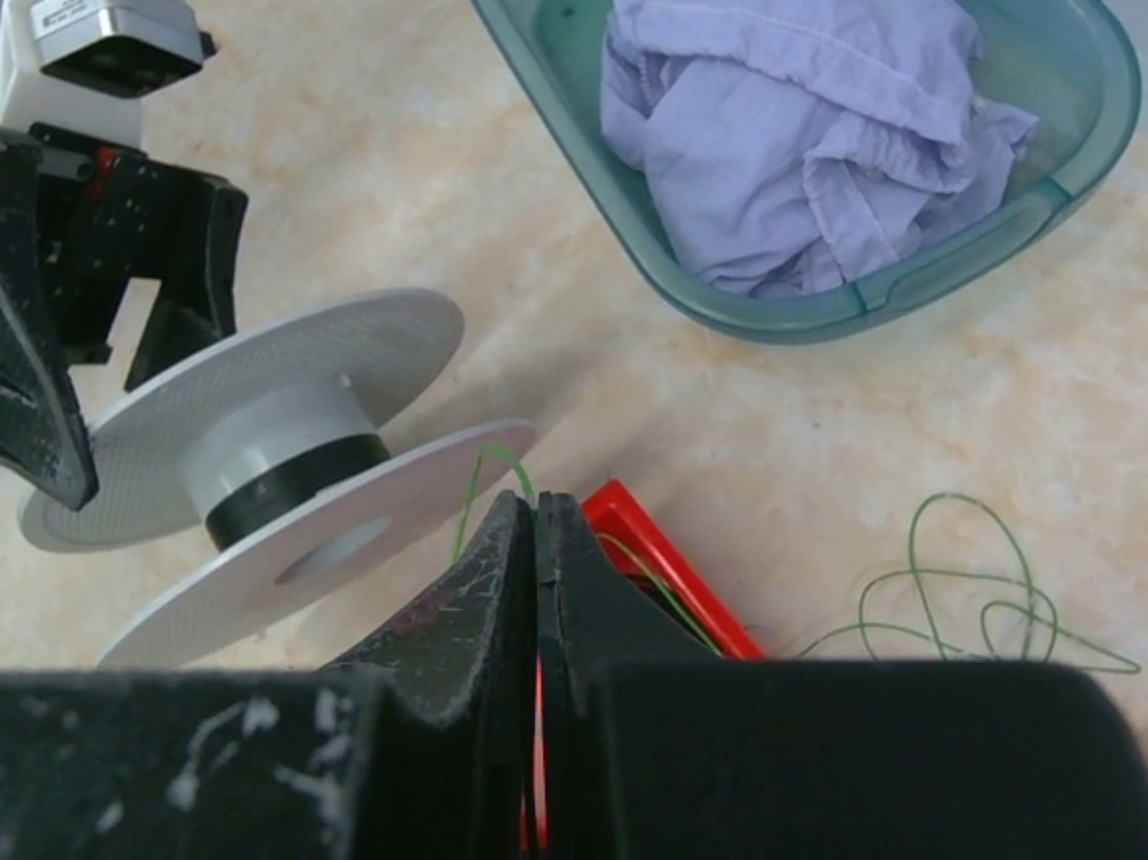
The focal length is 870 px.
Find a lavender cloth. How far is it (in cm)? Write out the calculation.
Location: (819, 146)
Endpoints: (601, 99), (979, 99)
Span in pixels = 979 - 601 = 378 px
Physical span ~ 19.3 cm
Distance = focal length * physical span / span in pixels = 870 * 19.3 / 378 = 44.4 cm
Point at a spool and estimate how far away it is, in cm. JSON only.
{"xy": [242, 449], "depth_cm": 30.9}
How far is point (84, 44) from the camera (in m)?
0.285
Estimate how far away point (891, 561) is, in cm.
41.7
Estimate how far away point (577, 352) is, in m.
0.484
